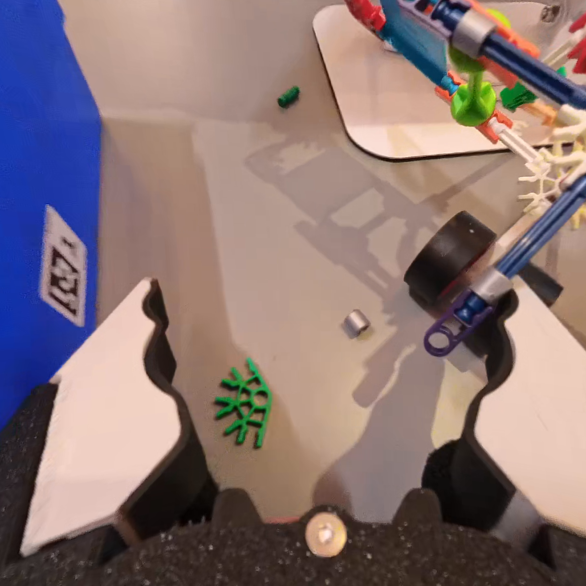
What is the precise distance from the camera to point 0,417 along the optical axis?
3.97 inches

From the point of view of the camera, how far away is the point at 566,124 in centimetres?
9.2

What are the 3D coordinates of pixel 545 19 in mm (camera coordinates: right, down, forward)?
(194, -209, 260)

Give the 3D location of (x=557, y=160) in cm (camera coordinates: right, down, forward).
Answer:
(7.7, -3.8, 9.7)

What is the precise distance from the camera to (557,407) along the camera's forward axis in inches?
2.67

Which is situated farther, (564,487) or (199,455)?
(199,455)

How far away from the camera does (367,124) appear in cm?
23.2

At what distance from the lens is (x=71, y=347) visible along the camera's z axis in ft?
0.482

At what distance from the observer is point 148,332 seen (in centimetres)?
10.1

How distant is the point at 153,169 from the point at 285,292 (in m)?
0.109

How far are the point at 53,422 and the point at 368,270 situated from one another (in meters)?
0.145

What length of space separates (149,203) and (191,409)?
11.6cm

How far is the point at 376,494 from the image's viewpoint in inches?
5.45

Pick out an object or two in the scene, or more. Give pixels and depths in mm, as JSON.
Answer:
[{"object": "small grey spacer", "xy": [356, 324], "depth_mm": 163}, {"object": "green connector", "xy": [246, 404], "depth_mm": 156}, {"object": "blue rod", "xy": [540, 221], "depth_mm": 92}, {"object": "black wheel", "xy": [448, 256], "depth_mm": 147}]

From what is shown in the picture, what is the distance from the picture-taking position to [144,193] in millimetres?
211

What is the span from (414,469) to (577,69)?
0.519ft
